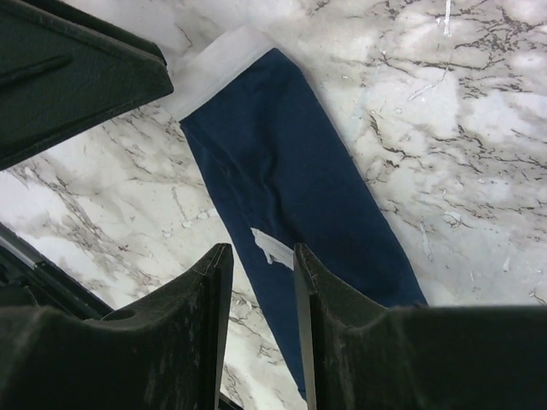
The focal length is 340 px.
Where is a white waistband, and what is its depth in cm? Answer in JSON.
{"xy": [232, 53], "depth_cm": 16.7}
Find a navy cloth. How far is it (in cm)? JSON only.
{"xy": [282, 177], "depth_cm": 18.0}
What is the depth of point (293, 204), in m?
0.18
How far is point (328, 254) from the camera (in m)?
0.18
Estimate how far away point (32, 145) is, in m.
0.12
